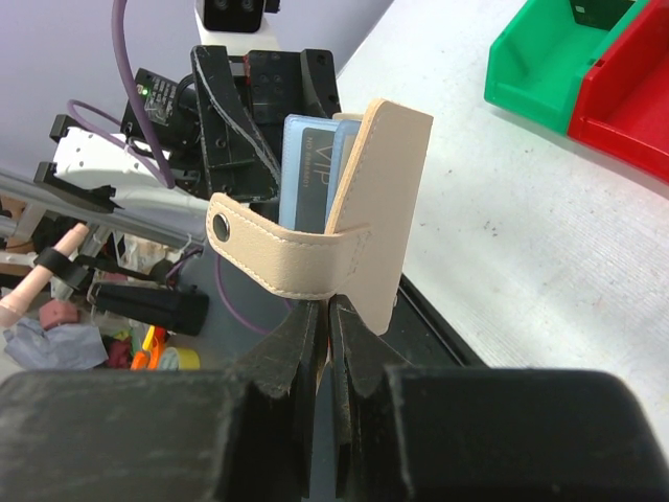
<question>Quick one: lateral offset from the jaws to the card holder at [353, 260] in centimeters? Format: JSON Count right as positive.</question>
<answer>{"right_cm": 1.0}</answer>
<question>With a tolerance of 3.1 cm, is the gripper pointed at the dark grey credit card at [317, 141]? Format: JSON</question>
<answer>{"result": false}</answer>
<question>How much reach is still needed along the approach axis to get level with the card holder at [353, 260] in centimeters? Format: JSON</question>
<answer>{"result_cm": 0.6}</answer>
